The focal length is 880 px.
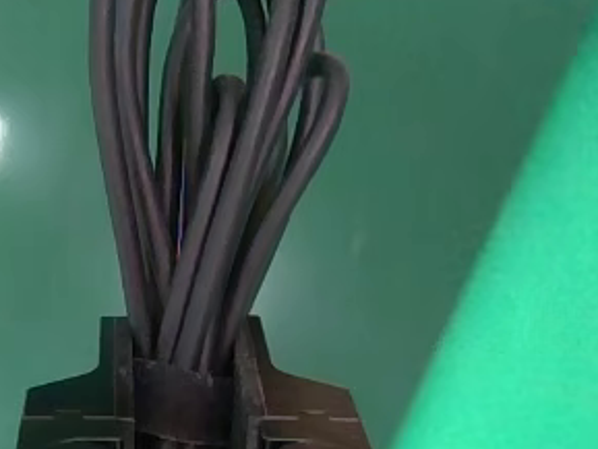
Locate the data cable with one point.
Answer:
(212, 135)

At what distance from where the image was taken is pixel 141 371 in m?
0.148

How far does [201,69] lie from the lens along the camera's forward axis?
0.153 m

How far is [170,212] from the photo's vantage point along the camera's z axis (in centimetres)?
15.5

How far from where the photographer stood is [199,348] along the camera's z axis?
0.490 ft

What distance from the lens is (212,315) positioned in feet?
0.490
